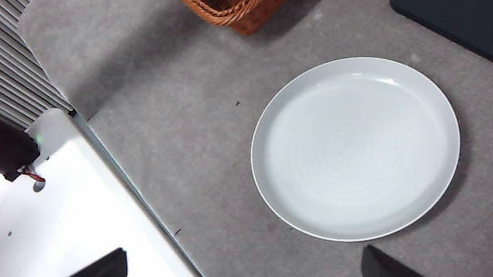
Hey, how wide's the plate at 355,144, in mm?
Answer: 185 mm
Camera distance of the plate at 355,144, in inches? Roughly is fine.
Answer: 15 in
